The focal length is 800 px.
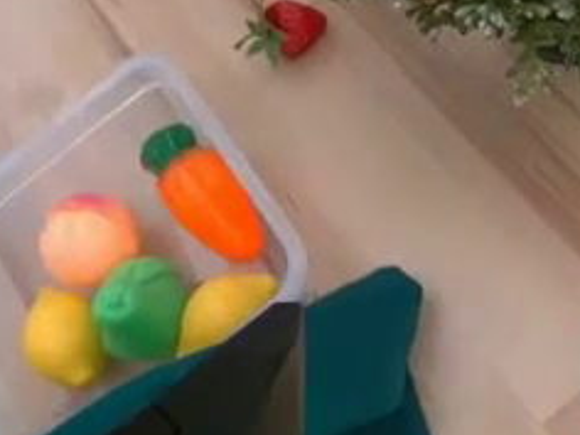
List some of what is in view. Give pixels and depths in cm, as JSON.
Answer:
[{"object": "carrot", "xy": [205, 200], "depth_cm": 41.1}, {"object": "strawberry", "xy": [293, 28], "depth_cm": 45.4}]

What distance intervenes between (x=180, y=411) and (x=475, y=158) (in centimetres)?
34.7

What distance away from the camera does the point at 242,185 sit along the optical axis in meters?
0.41

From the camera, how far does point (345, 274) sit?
1.338 ft

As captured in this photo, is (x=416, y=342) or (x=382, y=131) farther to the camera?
(x=382, y=131)

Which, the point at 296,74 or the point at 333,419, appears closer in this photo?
the point at 333,419

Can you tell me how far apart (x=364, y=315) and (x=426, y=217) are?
0.248 feet

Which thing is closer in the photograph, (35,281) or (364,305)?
(364,305)

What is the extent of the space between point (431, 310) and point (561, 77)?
0.14 metres

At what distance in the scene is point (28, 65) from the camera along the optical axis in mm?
551

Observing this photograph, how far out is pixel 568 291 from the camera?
36.1 centimetres

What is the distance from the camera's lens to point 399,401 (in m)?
0.34

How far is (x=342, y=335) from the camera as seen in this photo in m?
0.34

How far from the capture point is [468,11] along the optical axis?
11.45 inches

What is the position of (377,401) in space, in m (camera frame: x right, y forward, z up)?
(0.037, 0.331, -0.076)

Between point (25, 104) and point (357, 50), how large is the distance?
0.743 ft

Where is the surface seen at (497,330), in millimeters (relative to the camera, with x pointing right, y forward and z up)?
(97, 368, -53)

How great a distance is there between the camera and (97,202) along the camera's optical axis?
43.6cm
